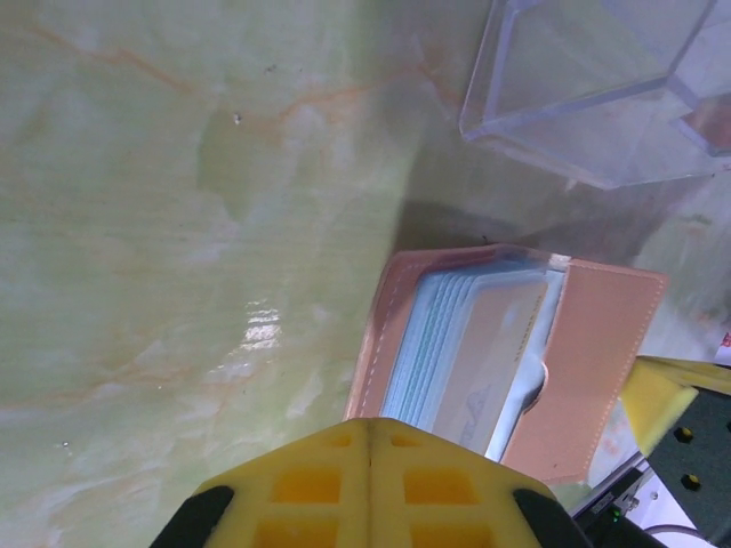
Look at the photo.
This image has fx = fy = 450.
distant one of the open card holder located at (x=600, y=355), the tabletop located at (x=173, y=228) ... the open card holder
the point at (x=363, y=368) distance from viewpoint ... 5.2 inches
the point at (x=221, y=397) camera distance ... 4.1 inches
